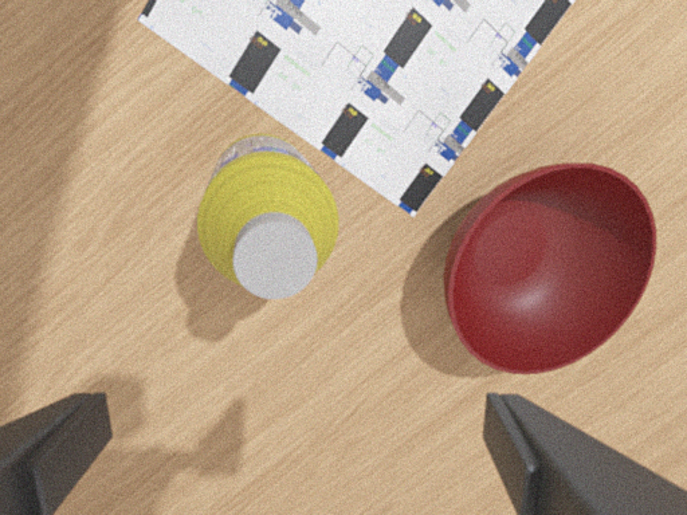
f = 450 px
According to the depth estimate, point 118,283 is 300 mm from the camera.
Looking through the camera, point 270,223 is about 156 mm away.
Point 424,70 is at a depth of 290 mm.
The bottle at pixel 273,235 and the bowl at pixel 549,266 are 276 mm apart.
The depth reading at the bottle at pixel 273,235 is 158 mm.
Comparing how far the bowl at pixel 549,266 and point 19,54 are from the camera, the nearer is point 19,54.
